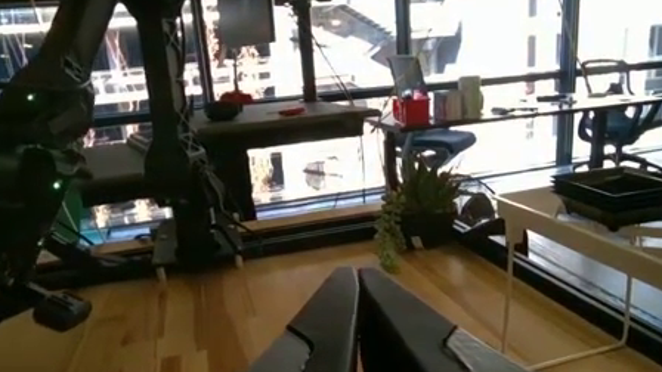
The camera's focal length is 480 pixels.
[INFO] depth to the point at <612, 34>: 3.88 metres
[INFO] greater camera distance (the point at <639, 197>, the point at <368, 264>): the point at <368, 264>
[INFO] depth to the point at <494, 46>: 3.67 metres
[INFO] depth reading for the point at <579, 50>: 3.85 metres
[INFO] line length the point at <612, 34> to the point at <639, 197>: 4.30 metres
